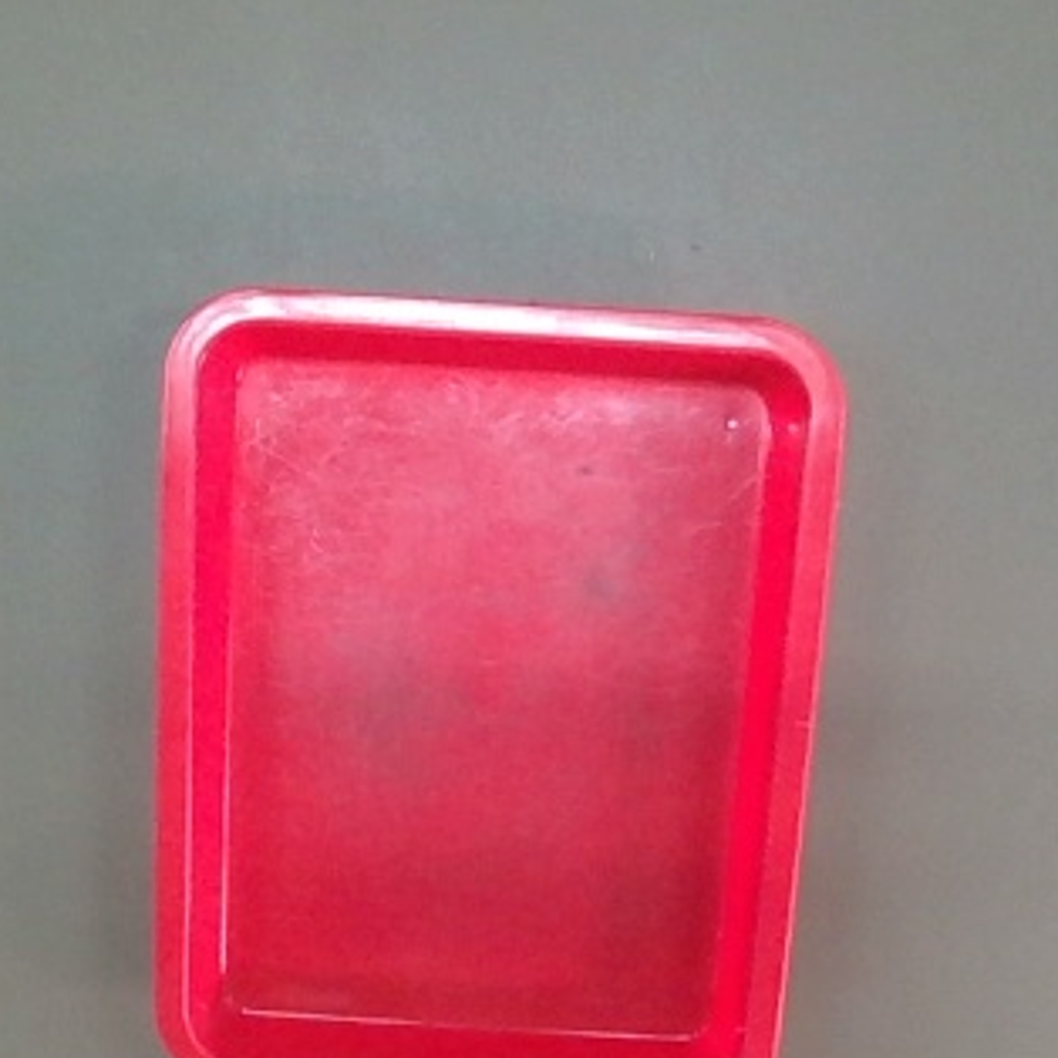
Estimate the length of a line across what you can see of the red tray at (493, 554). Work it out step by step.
True size ≈ 26.3 cm
Opposite edges: (158, 685), (811, 723)
Size in the image = sqrt((811 - 158)^2 + (723 - 685)^2) = 654 px
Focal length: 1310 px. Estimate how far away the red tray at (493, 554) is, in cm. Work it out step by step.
Distance = focal length * true size / size in the image = 1310 * 26.3 / 654 = 52.7 cm
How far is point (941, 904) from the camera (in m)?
0.56
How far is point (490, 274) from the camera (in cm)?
52.0
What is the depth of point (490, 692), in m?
0.55
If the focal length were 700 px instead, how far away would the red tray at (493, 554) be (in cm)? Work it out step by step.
Distance = focal length * true size / size in the image = 700 * 26.3 / 654 = 28.1 cm
